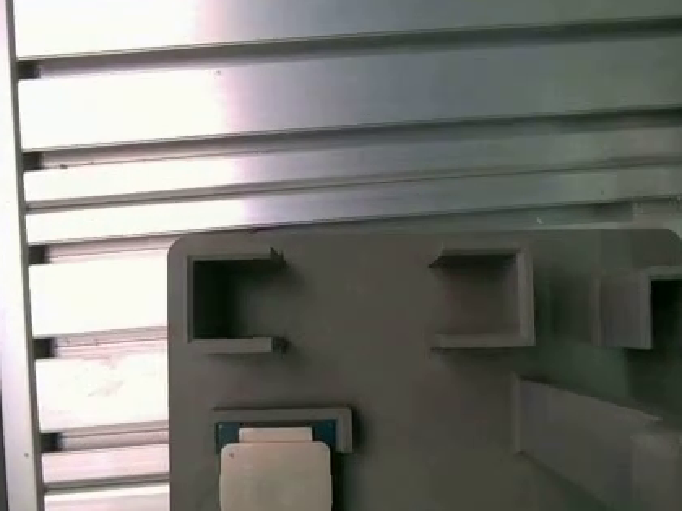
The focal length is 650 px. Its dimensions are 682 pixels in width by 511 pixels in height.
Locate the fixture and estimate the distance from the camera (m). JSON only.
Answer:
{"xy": [489, 390], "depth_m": 0.264}

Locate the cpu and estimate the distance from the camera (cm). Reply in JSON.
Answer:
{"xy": [271, 489], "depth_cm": 24.4}

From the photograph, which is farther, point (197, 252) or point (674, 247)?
point (674, 247)

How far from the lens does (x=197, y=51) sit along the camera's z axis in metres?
0.285

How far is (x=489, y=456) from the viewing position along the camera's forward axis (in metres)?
0.261

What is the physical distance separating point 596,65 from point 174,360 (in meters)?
0.221

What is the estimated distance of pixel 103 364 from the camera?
10.67 inches

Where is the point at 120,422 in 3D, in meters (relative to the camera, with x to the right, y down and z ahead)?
(-0.093, 0.071, 0.269)

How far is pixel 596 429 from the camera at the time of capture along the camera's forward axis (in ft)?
0.588

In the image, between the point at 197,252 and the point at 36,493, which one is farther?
the point at 36,493

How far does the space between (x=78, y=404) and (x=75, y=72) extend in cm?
14.3

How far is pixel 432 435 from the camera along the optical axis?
262mm

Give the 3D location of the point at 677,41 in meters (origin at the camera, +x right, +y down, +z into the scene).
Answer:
(0.149, -0.094, 0.286)

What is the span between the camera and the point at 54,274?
0.902 feet

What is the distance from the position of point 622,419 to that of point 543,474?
0.374 ft

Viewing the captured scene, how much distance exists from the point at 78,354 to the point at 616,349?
0.227 meters

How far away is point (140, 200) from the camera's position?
27.9cm

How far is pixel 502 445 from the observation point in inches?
10.29
